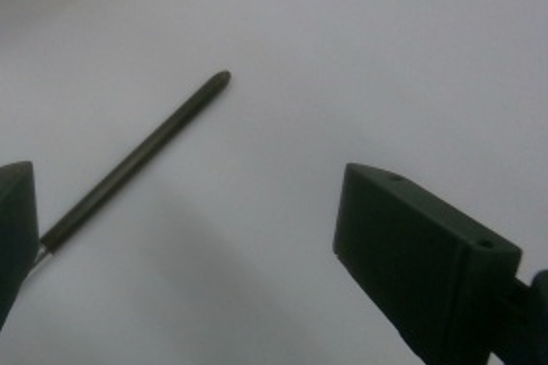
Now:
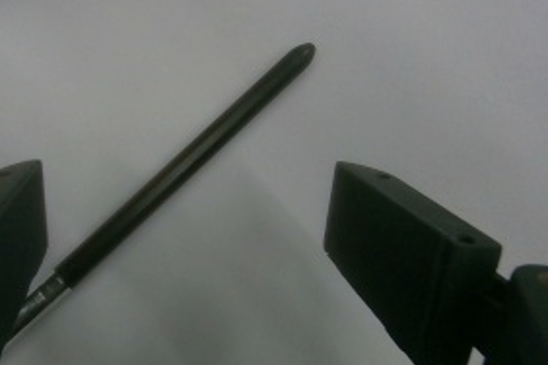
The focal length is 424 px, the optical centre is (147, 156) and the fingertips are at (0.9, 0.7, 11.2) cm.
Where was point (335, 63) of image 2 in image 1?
[249, 83]
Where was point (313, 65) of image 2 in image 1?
[231, 86]
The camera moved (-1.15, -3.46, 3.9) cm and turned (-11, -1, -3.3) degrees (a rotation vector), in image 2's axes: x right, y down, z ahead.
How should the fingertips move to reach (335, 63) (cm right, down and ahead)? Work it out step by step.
Same point in image 1: (249, 83)
Lens distortion: small
Corrected for the turn = (249, 83) rotated by (11, 1, 3.3) degrees = (269, 1)
Parallax in x = 269 - 335 = -66 px
Pixels from centre = 269 - 147 = 122 px
Depth = (focal length · move right - pixels from centre · move ahead) / parallax = (424 · (-1.15) - 122 · 3.9) / (-66) = (-487.6 - 475.8) / (-66) = -963.4 / (-66) = 14.6 cm
Right of the camera = (x - centre x) · depth / focal length = (335 - 147) · 14.6 / 424 = 6.5 cm
Down from the camera = (y - centre y) · depth / focal length = (63 - 156) · 14.6 / 424 = -3.2 cm
Offset = (right, down, depth) - fingertips = (6.5, -3.2, 14.6) - (0.9, 0.7, 11.2) = (5.6, -3.9, 3.4) cm
Would the fingertips close on that exact spot? no
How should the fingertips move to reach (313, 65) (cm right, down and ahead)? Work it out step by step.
Same point in image 1: (231, 86)
Lens distortion: small
Corrected for the turn = (231, 86) rotated by (11, 1, 3.3) degrees = (250, 4)
Parallax in x = 250 - 313 = -63 px
Pixels from centre = 250 - 147 = 103 px
Depth = (focal length · move right - pixels from centre · move ahead) / parallax = (424 · (-1.15) - 103 · 3.9) / (-63) = (-487.6 - 401.7) / (-63) = -889.3 / (-63) = 14.1 cm
Right of the camera = (x - centre x) · depth / focal length = (313 - 147) · 14.1 / 424 = 5.5 cm
Down from the camera = (y - centre y) · depth / focal length = (65 - 156) · 14.1 / 424 = -3.0 cm
Offset = (right, down, depth) - fingertips = (5.5, -3.0, 14.1) - (0.9, 0.7, 11.2) = (4.6, -3.7, 2.9) cm
Would the fingertips close on that exact spot? no
